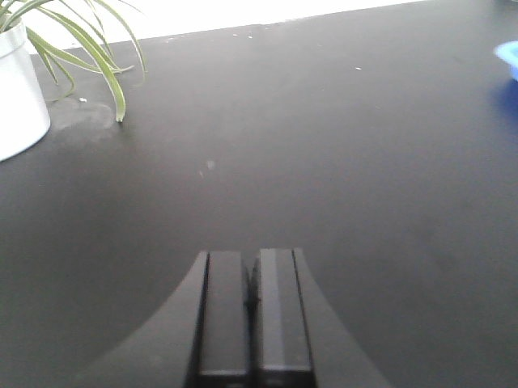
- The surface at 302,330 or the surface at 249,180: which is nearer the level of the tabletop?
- The surface at 249,180.
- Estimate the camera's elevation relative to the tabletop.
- 21.8 cm.
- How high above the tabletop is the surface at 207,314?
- 14.1 cm.
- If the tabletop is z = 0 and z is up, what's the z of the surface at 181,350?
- 15.1 cm.
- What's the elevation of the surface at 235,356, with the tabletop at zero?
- 14.3 cm.
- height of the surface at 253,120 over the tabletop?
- 0.0 cm.
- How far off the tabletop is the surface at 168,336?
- 14.9 cm.
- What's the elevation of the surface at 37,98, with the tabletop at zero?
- 4.7 cm.
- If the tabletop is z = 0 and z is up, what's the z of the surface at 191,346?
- 15.1 cm.
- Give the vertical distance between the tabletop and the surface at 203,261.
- 13.6 cm.
